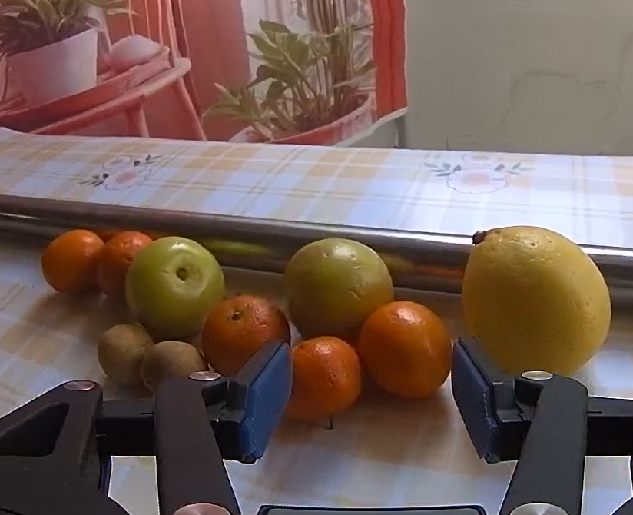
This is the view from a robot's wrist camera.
For this image, determine the depth of pixel x=204, y=165.
The distance from the camera to pixel x=204, y=165 is 43.8 centimeters.
How much larger is the depth of pixel x=335, y=418 than that of pixel x=576, y=397?
Taking pixel x=576, y=397 as the reference, pixel x=335, y=418 is farther away by 13.3 centimeters.
Is pixel x=554, y=430 in front of pixel x=92, y=228, as seen from the camera? Return a boolean.
true
From this vantage point, how far off is pixel x=48, y=202?
Pixel x=48, y=202 is at a depth of 35.7 centimeters.
